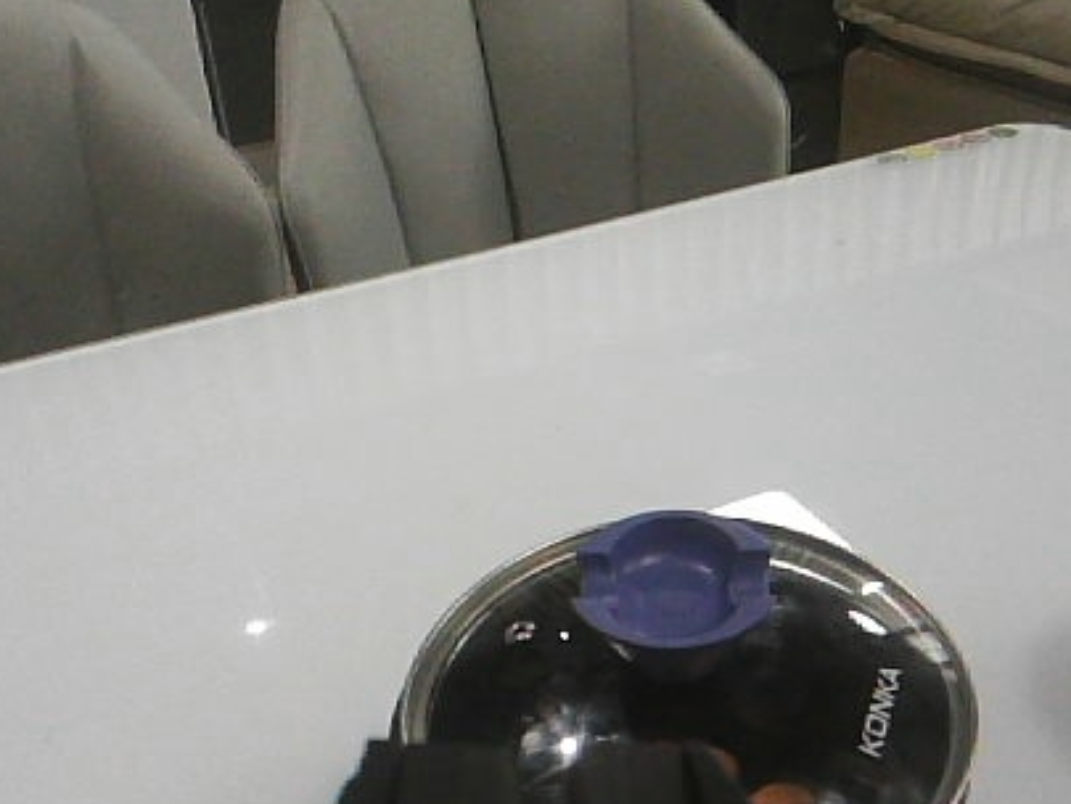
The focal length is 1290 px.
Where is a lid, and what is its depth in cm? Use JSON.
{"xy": [826, 691], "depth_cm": 36.9}
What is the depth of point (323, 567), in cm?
62.4
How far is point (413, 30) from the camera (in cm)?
117.3
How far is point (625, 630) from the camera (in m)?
0.349
